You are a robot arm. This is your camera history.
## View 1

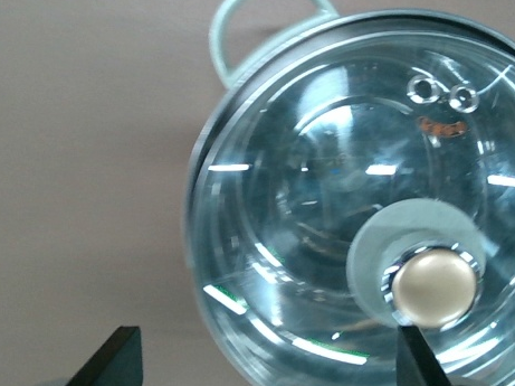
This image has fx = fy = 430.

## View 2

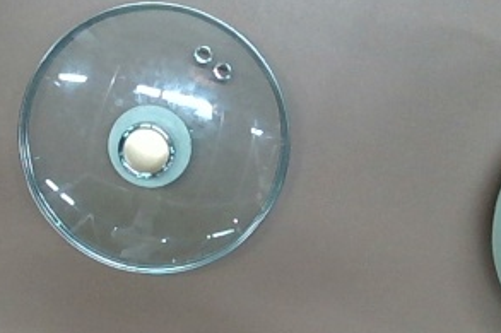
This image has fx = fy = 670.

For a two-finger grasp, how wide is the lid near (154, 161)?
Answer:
23.6 centimeters.
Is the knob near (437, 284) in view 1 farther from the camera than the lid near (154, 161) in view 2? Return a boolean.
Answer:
False
